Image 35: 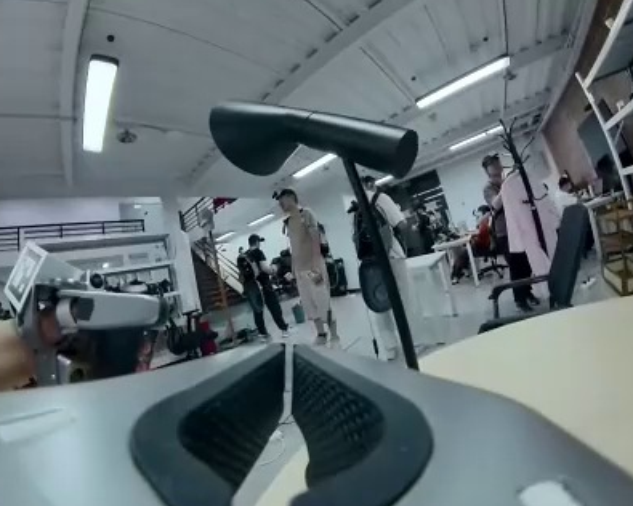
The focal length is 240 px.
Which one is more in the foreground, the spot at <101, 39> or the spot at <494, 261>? The spot at <101, 39>.
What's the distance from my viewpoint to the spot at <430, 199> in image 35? 5.23m.
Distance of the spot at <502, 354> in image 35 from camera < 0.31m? No.
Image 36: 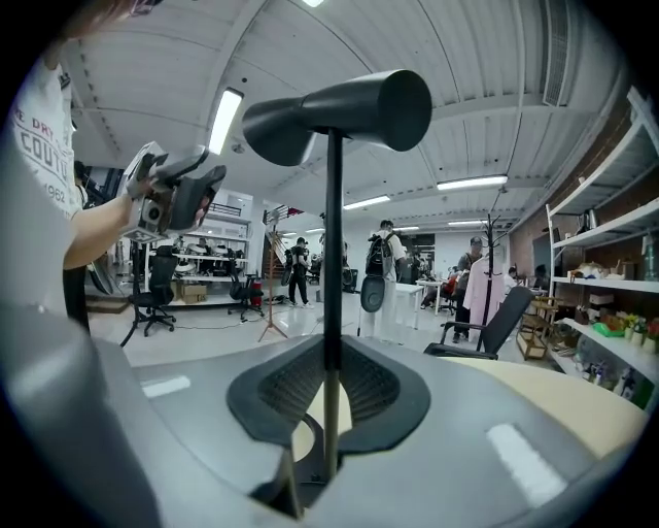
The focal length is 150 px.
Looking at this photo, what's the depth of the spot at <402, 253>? 1.79m.
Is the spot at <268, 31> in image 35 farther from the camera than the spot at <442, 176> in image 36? No.
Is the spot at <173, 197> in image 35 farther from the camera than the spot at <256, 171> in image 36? Yes.
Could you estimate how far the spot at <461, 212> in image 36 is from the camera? 4.07m.
